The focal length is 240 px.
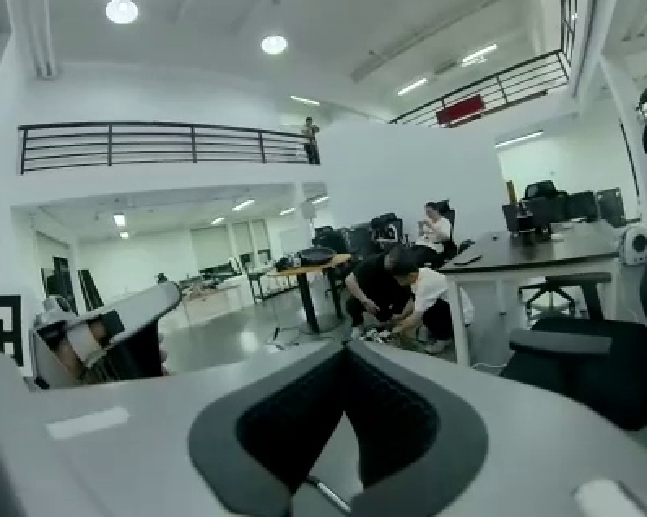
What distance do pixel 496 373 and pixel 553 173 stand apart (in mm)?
5264

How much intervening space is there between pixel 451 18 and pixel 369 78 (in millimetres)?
3182

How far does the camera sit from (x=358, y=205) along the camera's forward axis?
5021 millimetres

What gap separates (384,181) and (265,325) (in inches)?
129.98

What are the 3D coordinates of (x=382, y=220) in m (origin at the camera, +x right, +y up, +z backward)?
(1.035, 0.661, -4.151)

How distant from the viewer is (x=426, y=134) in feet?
12.084

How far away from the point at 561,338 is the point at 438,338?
143.3 centimetres

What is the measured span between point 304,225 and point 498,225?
364.1 cm

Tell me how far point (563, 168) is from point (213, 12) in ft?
26.568

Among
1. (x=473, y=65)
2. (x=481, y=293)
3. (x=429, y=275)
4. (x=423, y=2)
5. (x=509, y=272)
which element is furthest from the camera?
(x=473, y=65)

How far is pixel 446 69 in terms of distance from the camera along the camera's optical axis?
5717mm

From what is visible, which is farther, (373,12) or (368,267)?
(373,12)

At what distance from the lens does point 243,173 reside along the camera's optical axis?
15.054 feet

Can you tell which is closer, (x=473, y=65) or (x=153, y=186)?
(x=153, y=186)

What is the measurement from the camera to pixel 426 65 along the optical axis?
5.865m

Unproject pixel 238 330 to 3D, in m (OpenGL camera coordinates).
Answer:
(-1.164, -0.996, -3.289)

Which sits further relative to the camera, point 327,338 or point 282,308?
point 282,308

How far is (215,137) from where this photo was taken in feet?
14.224

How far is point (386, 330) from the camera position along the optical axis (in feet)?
6.441

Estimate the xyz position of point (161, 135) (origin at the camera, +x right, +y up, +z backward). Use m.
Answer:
(-3.011, 2.129, -3.752)

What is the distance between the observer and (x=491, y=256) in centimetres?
108.9

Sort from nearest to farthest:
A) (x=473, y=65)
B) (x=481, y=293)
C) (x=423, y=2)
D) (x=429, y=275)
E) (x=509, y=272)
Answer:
(x=509, y=272) → (x=429, y=275) → (x=481, y=293) → (x=423, y=2) → (x=473, y=65)

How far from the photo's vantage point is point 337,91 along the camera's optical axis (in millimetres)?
6442
